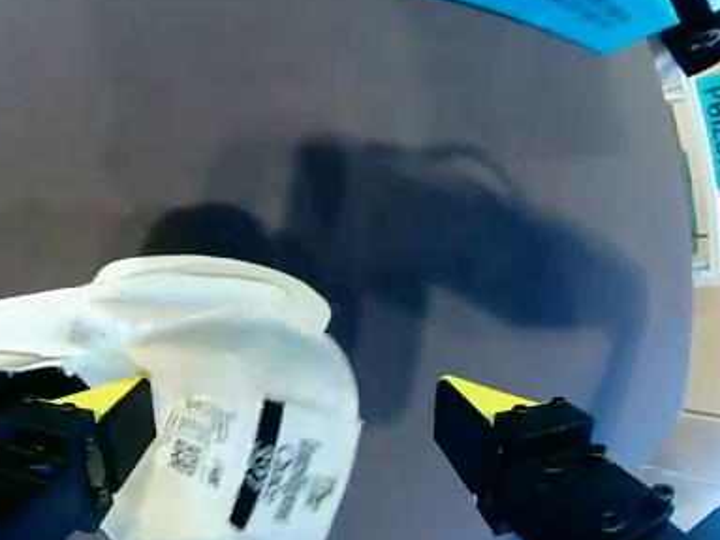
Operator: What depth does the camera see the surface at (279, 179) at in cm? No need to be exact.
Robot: Around 22 centimeters.
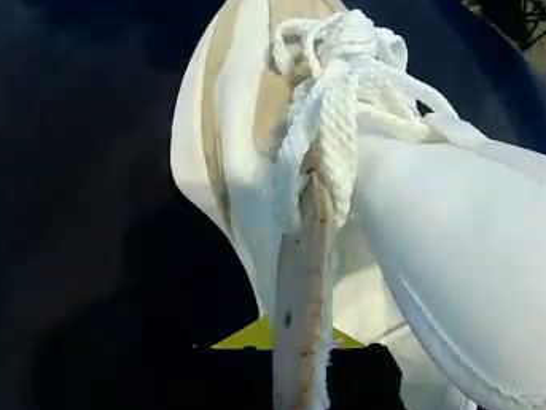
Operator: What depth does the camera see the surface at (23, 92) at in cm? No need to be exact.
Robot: Around 22 centimeters.
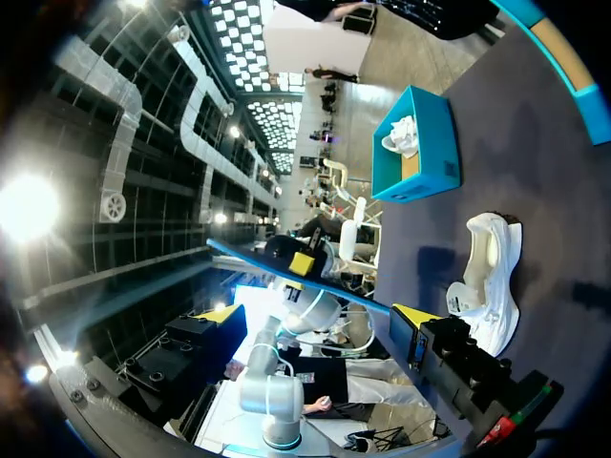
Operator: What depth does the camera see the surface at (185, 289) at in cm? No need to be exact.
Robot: Around 514 centimeters.
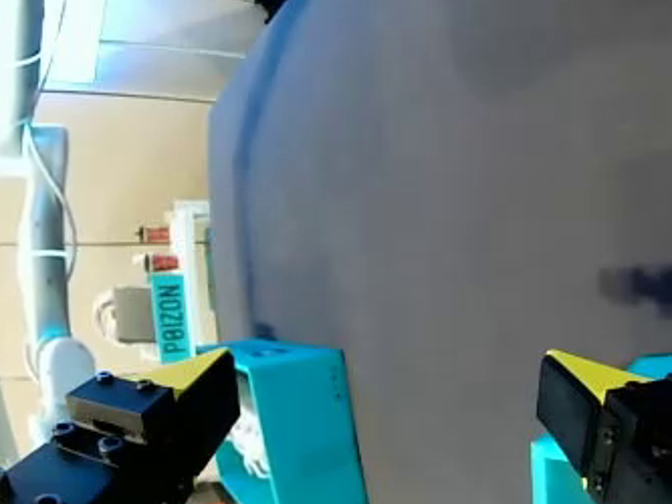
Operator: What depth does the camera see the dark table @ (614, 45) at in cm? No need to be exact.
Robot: Around 24 centimeters.
